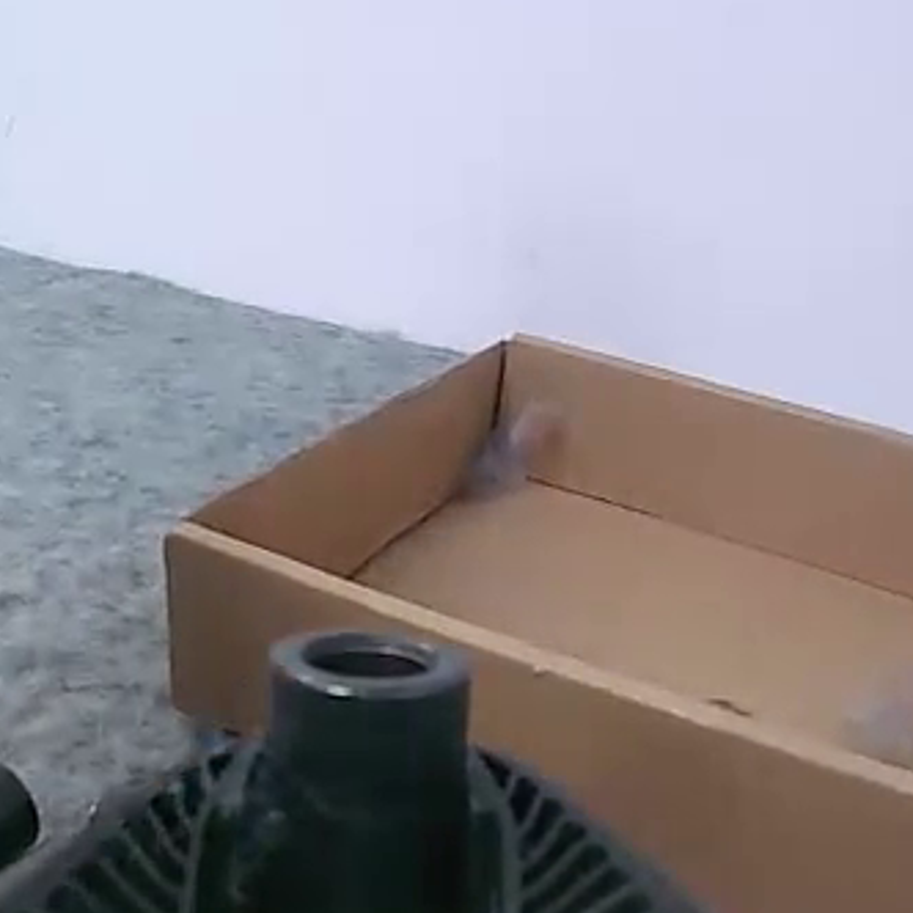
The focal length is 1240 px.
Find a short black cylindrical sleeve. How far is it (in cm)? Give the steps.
Location: (361, 908)
Opposite edges: (262, 842), (468, 842)
Span in pixels = 468 - 262 = 206 px
Real span: about 1.9 cm
Depth = focal length * real span / span in pixels = 1240 * 1.9 / 206 = 11.4 cm
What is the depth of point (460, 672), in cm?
11.4
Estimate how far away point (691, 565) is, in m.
0.329
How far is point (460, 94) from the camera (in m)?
0.436
